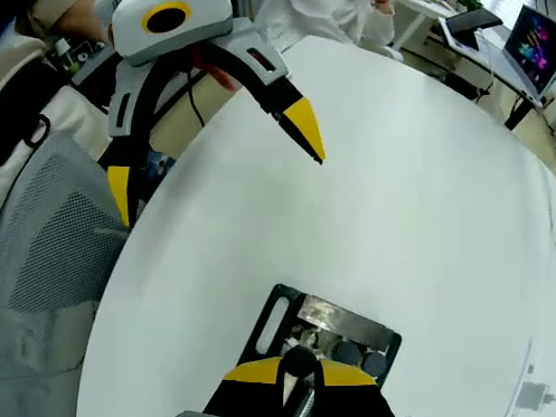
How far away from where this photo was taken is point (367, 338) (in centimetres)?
15.1

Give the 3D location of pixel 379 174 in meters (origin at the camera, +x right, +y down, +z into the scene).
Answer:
(0.120, -0.043, 0.263)

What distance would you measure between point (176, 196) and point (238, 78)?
15.9 centimetres

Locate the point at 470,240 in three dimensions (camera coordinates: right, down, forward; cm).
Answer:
(24.0, 3.0, 22.3)

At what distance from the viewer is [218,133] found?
0.300m

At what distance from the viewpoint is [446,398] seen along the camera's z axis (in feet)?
0.476

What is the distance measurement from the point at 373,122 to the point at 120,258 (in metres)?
0.372

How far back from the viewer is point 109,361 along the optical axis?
0.590 feet

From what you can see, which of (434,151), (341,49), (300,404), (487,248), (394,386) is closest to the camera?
(300,404)

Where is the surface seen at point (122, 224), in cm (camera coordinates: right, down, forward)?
(-19.9, 1.2, 25.7)

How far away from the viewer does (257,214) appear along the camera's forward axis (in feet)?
0.807

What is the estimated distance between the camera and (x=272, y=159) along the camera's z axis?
0.276 meters

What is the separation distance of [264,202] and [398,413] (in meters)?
0.269

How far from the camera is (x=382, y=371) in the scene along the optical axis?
12.2cm

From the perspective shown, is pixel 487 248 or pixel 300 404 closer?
pixel 300 404

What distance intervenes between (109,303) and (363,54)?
1.971ft

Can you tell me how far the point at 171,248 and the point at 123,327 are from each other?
109 millimetres

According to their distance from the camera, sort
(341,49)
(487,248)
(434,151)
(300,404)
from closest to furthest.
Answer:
1. (300,404)
2. (487,248)
3. (434,151)
4. (341,49)

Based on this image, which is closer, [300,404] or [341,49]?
[300,404]

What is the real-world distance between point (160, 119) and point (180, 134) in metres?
0.252

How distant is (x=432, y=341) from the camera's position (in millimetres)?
178

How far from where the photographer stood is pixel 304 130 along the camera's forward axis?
0.155 meters

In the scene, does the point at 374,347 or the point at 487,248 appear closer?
the point at 374,347
